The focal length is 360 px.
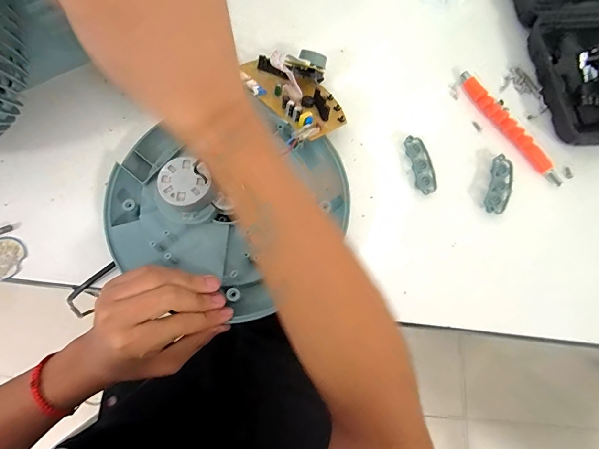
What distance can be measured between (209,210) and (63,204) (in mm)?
172

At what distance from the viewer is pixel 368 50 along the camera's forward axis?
0.45 metres

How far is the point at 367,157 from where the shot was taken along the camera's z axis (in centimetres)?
40.7

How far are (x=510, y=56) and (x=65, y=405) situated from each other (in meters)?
0.62

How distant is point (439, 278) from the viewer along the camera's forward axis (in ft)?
1.20

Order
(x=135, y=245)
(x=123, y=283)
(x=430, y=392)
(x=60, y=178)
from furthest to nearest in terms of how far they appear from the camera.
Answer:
(x=430, y=392) > (x=60, y=178) > (x=135, y=245) > (x=123, y=283)

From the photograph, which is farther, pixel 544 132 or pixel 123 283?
pixel 544 132

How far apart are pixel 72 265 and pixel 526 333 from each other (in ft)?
1.54

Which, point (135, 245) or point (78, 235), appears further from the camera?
point (78, 235)

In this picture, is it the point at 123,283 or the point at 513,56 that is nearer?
the point at 123,283

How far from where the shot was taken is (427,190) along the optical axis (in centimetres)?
38.6

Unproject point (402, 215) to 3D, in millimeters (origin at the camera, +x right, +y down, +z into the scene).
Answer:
(111, -10, 386)

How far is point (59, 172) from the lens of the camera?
38.8 cm

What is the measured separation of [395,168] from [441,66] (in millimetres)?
155

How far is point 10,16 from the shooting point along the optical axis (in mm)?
311

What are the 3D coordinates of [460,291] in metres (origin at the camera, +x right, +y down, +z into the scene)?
(0.163, 0.068, 0.360)

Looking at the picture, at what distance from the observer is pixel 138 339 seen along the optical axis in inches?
10.98

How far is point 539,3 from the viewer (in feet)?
1.45

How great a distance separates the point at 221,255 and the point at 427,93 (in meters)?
0.31

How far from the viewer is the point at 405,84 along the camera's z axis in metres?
0.44

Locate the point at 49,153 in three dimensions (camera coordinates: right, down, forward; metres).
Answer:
(-0.280, -0.080, 0.399)

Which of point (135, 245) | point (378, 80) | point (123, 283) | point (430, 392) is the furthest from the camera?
point (430, 392)

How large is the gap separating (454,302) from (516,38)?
34.9cm
